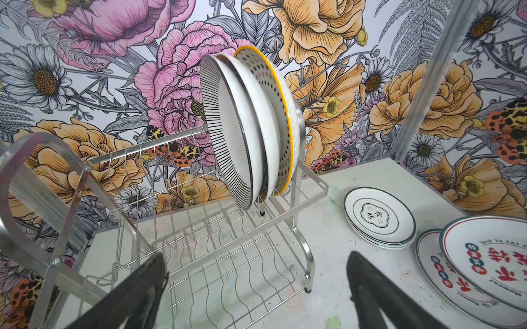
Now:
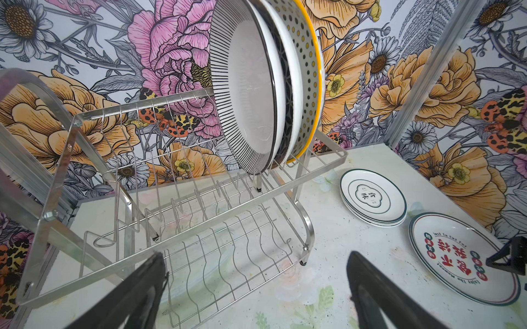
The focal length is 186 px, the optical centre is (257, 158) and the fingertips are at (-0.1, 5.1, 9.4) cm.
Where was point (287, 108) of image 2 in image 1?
[263, 152]
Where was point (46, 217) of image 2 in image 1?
[54, 264]
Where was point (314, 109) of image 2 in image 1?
[289, 150]
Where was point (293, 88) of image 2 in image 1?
[264, 136]
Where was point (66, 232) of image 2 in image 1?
[72, 274]
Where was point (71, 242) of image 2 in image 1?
[76, 283]
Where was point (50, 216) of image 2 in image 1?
[57, 262]
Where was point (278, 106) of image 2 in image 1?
[251, 153]
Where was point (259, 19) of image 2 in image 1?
[228, 78]
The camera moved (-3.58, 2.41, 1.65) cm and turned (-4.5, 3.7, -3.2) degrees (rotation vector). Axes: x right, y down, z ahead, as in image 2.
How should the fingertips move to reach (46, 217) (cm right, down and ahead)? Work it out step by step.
In image 1: (54, 264)
Lens distortion: small, but non-square pixels can throw off triangulation
Estimated depth: about 16.2 cm
Right of the camera: about -18.4 cm
Down from the camera: about 4.9 cm
From the fingertips = (right, down, depth) - fingertips = (-18.4, 4.9, 16.2) - (-0.1, 5.1, 9.4) = (-18.3, -0.2, 6.8) cm
Between the fingers? no
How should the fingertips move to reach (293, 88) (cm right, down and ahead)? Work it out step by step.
In image 1: (264, 136)
Lens distortion: small
Corrected for the turn = (264, 136) rotated by (4.5, -3.7, 3.2) degrees = (254, 121)
Disparity in x = 254 - 293 = -39 px
Pixels from centre = 254 - 257 = -3 px
Depth = (focal length * move right - pixels from centre * move ahead) / disparity = (186 * (-3.58) - (-3) * 1.65) / (-39) = (-665.88 - (-4.95)) / (-39) = -660.93 / (-39) = 16.9 cm
Right of the camera: about 3.3 cm
Down from the camera: about -6.0 cm
From the fingertips = (right, down, depth) - fingertips = (3.3, -6.0, 16.9) - (-0.1, 5.1, 9.4) = (3.4, -11.1, 7.5) cm
Between the fingers? no
